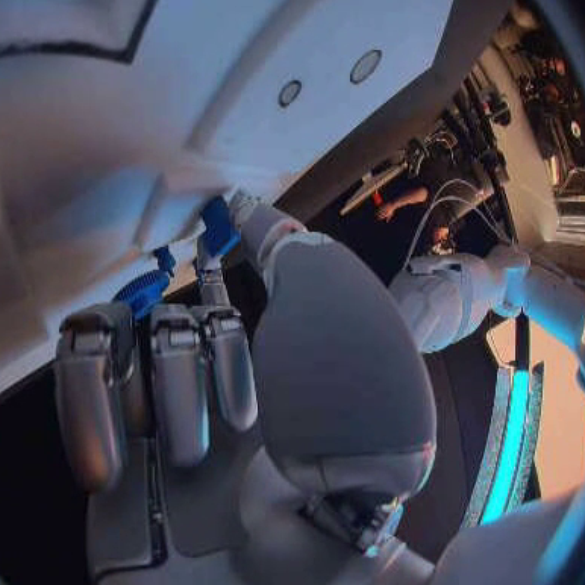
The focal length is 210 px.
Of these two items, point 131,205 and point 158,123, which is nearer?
point 158,123

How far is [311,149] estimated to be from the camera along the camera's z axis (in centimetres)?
15.3

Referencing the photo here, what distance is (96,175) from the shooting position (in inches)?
1.85

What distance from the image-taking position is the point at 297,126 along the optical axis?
4.17 inches

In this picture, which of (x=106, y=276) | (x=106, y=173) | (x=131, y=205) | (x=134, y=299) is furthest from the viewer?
(x=134, y=299)

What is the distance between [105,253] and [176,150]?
6.9 cm

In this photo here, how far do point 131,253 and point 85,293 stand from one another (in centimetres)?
4.4

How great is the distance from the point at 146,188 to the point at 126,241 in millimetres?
39

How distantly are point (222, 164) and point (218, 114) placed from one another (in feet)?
0.105

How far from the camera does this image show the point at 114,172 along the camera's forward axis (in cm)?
5.3

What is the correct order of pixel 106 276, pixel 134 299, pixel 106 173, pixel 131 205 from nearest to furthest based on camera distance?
pixel 106 173 → pixel 131 205 → pixel 106 276 → pixel 134 299

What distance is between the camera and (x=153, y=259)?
14.2 cm

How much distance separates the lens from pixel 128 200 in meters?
0.071

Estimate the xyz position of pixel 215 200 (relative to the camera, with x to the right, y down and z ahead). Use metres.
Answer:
(-0.048, -0.047, 0.118)

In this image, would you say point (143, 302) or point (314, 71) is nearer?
point (314, 71)

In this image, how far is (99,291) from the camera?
0.110 metres

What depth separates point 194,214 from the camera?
0.385ft

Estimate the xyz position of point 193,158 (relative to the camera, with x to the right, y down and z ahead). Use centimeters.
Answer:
(-4.5, -5.1, 8.0)

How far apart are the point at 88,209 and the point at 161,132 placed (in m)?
0.042

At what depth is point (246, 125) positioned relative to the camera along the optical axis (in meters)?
0.077

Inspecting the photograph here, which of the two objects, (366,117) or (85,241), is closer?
(85,241)

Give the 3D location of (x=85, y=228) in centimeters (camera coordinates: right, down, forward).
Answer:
(-9.3, -2.4, 6.0)

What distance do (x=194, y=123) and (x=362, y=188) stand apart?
62.91 inches
